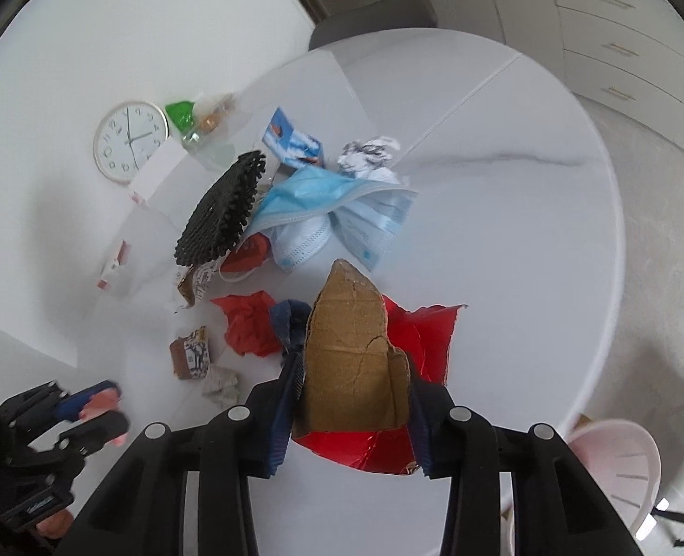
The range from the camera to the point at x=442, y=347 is 0.130 m.
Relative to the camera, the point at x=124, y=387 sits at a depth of 0.324 m.
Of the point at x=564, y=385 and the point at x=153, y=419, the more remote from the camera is the point at x=153, y=419.
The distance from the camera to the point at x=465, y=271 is 0.185 m.
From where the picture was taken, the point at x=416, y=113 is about 0.295 m away.
